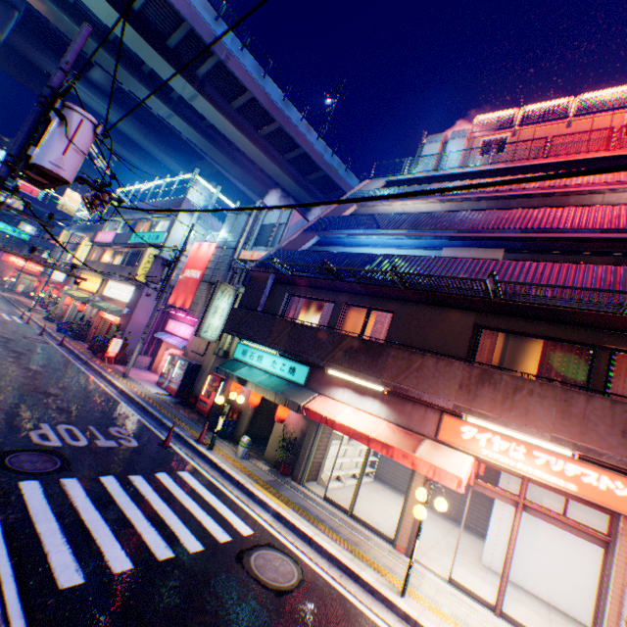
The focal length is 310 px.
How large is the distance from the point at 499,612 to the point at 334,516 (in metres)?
4.39

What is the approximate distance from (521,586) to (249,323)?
12387 millimetres

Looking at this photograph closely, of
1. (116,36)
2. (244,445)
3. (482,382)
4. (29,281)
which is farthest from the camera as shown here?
(29,281)

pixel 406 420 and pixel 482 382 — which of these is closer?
pixel 482 382

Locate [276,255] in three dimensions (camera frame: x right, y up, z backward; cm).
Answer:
(-174, 276, -1486)

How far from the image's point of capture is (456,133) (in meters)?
18.7

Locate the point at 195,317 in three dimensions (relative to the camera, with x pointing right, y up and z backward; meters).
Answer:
(-7.54, -0.28, -20.03)

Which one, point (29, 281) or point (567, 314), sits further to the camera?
point (29, 281)

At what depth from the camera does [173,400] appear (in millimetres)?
16844

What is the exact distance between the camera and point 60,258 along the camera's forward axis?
37.9 metres

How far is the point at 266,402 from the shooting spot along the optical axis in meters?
15.6

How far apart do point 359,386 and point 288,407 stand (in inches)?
103

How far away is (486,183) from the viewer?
205 cm

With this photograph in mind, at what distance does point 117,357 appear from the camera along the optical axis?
20.7 m

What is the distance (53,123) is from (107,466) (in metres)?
8.39

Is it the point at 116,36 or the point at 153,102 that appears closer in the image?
the point at 116,36

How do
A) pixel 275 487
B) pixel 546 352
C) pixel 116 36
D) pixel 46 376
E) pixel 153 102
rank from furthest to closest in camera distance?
pixel 153 102 > pixel 116 36 > pixel 46 376 > pixel 275 487 > pixel 546 352

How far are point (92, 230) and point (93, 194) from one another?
142 ft

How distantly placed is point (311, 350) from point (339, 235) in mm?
6418

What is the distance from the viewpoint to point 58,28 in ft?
91.9

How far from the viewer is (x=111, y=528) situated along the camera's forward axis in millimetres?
6082

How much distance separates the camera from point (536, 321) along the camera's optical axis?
28.5ft

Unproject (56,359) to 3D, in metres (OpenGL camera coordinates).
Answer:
(-14.37, -2.55, -17.52)
